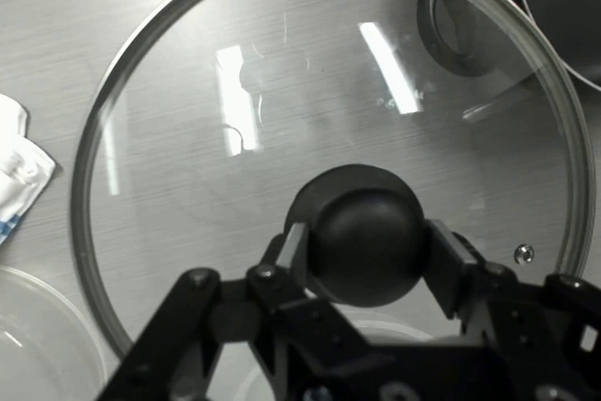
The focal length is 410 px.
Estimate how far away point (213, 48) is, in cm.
37.2
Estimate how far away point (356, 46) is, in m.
0.375
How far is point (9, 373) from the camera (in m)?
0.393
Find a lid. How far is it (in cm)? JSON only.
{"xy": [262, 91], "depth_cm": 38.1}
